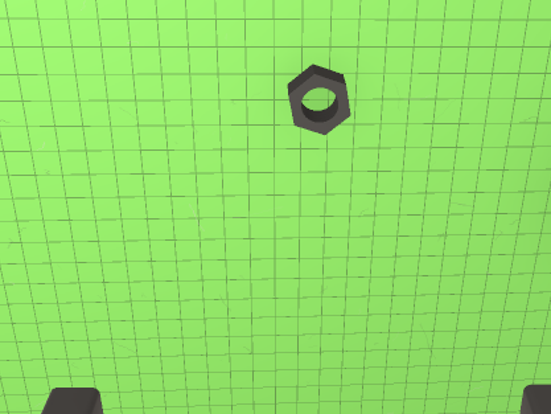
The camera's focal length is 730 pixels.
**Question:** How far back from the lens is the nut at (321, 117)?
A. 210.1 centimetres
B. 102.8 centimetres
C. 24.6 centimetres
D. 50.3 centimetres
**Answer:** C

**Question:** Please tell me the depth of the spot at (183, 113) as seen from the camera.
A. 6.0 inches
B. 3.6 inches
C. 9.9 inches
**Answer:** C

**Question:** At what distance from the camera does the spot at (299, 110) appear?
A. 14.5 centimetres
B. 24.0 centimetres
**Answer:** B

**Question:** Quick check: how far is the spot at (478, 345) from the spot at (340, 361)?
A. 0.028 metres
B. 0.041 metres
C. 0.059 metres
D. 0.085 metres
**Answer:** C

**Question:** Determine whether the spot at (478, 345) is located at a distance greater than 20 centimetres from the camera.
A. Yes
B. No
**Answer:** A

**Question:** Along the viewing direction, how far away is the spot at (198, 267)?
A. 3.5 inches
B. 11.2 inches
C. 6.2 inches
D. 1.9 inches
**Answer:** B

